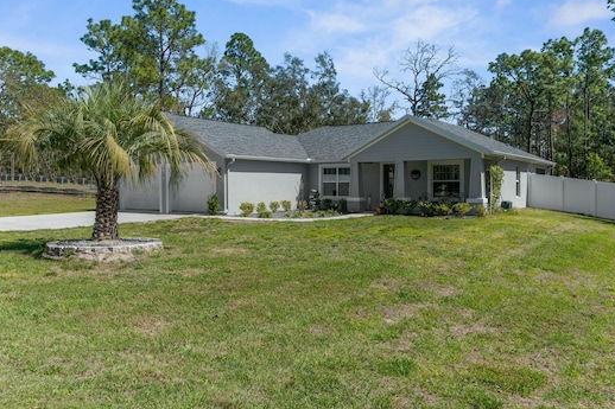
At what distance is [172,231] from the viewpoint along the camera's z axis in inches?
566

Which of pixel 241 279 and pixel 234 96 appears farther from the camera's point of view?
pixel 234 96

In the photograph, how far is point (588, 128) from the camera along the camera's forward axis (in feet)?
121

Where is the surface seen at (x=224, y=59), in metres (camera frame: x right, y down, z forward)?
(-7.95, -13.95, 45.06)

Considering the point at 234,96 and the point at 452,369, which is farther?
the point at 234,96

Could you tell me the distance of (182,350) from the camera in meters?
4.70

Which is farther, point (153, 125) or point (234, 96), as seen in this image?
point (234, 96)

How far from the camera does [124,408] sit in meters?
3.51

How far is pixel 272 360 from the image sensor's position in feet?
14.8

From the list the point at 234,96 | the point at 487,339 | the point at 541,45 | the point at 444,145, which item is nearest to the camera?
the point at 487,339

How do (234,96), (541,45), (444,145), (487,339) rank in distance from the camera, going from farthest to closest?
(234,96), (541,45), (444,145), (487,339)

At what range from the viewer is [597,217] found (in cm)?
1995

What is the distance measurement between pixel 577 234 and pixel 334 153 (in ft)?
38.6

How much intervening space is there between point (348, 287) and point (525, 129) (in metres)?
44.1

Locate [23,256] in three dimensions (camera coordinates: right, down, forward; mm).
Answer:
(-5810, 1064, 9599)

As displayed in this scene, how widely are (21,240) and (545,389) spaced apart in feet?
40.7

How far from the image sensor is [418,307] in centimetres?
654

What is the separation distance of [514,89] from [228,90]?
25.0 metres

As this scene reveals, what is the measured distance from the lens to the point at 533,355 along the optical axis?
4977 mm

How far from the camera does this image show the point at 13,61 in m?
47.0

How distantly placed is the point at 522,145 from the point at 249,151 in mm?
35907

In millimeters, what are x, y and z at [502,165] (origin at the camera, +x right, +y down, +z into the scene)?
(8297, -1681, 20409)

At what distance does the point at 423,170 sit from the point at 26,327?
18.1 meters
